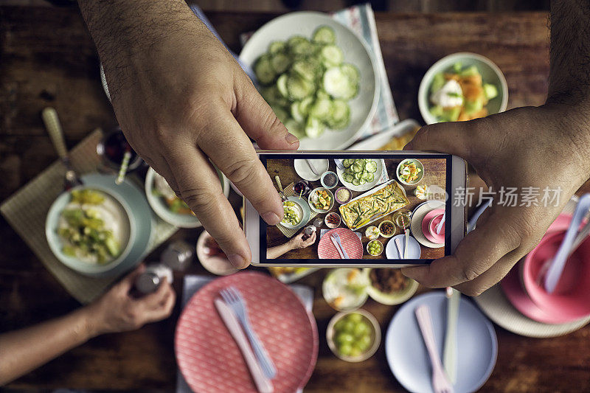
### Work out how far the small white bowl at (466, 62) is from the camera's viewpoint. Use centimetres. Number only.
85

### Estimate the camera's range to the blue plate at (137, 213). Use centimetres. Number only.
84

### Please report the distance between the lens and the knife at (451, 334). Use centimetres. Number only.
85

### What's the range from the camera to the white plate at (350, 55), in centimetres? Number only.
85

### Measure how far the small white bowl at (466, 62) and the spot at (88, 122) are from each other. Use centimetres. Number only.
69

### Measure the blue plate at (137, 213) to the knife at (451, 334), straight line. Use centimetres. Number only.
59

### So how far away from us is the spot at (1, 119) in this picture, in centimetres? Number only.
89

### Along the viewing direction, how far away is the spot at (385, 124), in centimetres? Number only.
87

